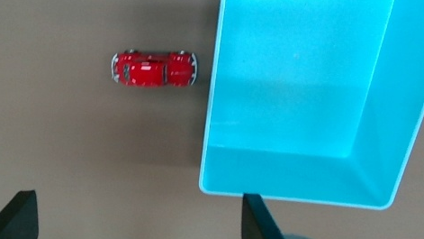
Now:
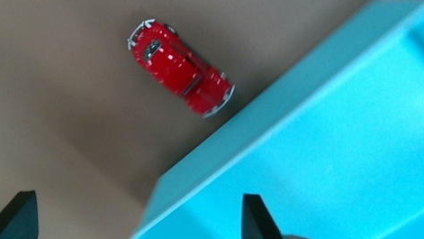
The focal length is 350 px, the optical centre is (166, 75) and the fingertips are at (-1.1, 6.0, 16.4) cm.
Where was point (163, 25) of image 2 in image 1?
[124, 52]
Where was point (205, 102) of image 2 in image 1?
[183, 75]
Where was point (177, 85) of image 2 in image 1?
[158, 80]
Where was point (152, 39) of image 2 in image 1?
[123, 66]
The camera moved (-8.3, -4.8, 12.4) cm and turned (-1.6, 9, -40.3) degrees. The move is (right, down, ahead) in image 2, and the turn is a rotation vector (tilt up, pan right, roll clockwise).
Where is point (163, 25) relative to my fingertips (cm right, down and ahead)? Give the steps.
Same point in image 1: (124, 52)
Lens distortion: small
Without the rotation = (124, 52) rotated by (1.6, -9, 40.3) degrees = (100, 1)
Shift in x = 100 - 163 = -63 px
Pixels from centre = 100 - 166 = -66 px
Depth = (focal length · move right - pixels from centre · move ahead) / shift = (350 · (-8.3) - (-66) · 12.4) / (-63) = (-2905 - (-818.4)) / (-63) = -2086.6 / (-63) = 33.1 cm
Right of the camera = (x - centre x) · depth / focal length = (163 - 166) · 33.1 / 350 = -0.3 cm
Down from the camera = (y - centre y) · depth / focal length = (25 - 75) · 33.1 / 350 = -4.7 cm
From the fingertips = (right, down, depth) - fingertips = (-0.3, -4.7, 33.1) - (-1.1, 6.0, 16.4) = (0.8, -10.7, 16.7) cm
Between the fingers? no
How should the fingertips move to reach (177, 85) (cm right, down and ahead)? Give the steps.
Same point in image 1: (158, 80)
Lens distortion: small
Without the rotation = (158, 80) rotated by (1.6, -9, 40.3) degrees = (109, 46)
Shift in x = 109 - 177 = -68 px
Pixels from centre = 109 - 166 = -57 px
Depth = (focal length · move right - pixels from centre · move ahead) / shift = (350 · (-8.3) - (-57) · 12.4) / (-68) = (-2905 - (-706.8)) / (-68) = -2198.2 / (-68) = 32.3 cm
Right of the camera = (x - centre x) · depth / focal length = (177 - 166) · 32.3 / 350 = 1.0 cm
Down from the camera = (y - centre y) · depth / focal length = (85 - 75) · 32.3 / 350 = 0.9 cm
From the fingertips = (right, down, depth) - fingertips = (1.0, 0.9, 32.3) - (-1.1, 6.0, 16.4) = (2.1, -5.1, 15.9) cm
Between the fingers? no
